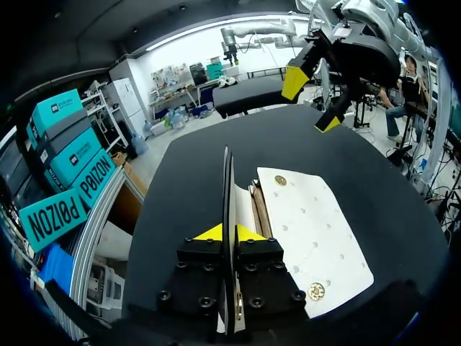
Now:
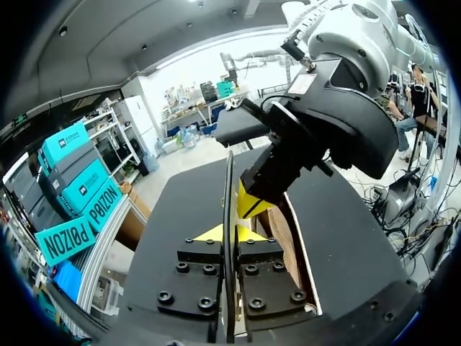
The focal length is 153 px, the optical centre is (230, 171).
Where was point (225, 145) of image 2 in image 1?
[223, 116]
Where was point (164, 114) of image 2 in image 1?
[152, 97]
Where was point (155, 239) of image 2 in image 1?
[164, 197]
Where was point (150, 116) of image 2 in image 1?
[138, 98]
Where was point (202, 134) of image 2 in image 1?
[191, 115]
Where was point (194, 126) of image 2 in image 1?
[183, 107]
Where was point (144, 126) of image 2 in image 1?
[132, 108]
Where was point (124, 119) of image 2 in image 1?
[112, 101]
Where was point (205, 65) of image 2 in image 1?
[196, 48]
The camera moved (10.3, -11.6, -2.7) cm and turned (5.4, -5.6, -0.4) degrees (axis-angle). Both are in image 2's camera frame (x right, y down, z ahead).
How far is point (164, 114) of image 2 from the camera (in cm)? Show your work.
In image 1: (152, 97)
Lens distortion: too large to triangulate
Depth ≈ 432.1 cm
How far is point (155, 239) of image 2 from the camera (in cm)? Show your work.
In image 1: (164, 197)
Lens distortion: too large to triangulate
Depth ≈ 42.7 cm
